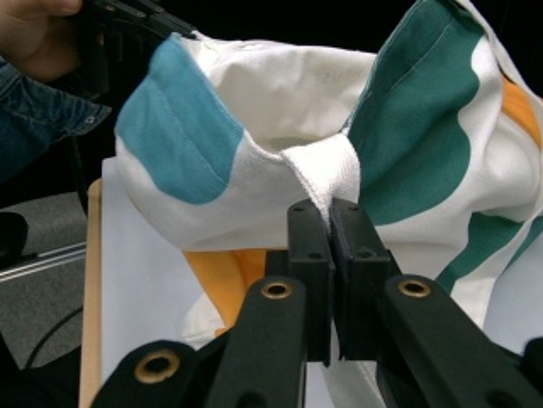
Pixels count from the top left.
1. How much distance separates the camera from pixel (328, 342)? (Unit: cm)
8.0 centimeters
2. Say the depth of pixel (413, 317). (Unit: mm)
60 millimeters
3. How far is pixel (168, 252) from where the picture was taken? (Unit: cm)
38.1 centimeters
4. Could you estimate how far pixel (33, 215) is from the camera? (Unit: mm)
1547 millimeters
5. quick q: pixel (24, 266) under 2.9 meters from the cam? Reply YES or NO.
YES
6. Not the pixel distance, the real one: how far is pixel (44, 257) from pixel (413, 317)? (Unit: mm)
1529 millimeters
